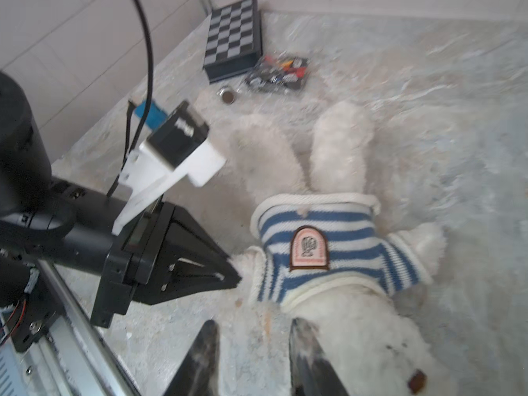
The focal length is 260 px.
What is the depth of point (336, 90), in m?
0.452
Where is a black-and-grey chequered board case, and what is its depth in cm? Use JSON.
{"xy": [233, 43], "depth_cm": 56.1}
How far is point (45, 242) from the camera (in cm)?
17.2
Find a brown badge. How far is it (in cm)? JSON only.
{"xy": [308, 248], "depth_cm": 22.3}
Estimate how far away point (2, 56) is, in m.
0.541
